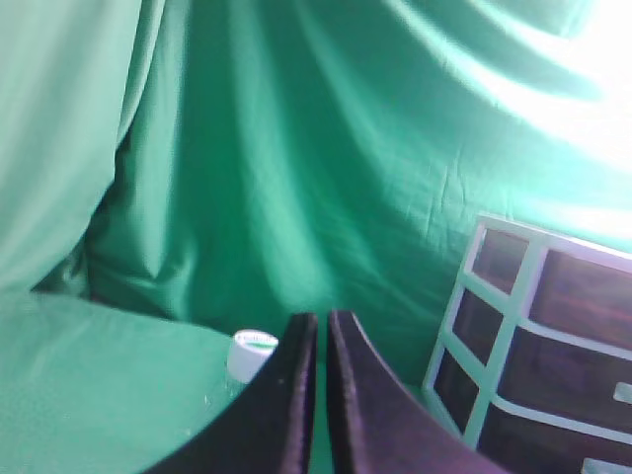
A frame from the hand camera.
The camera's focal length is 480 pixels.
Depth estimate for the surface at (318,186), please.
61.7 cm, roughly.
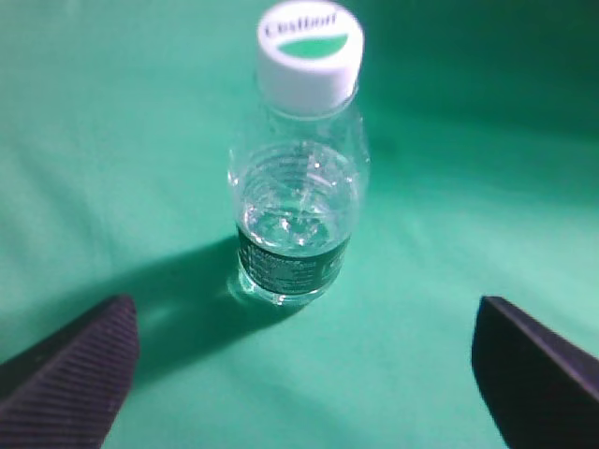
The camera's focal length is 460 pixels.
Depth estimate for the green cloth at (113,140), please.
33.5 cm, roughly.
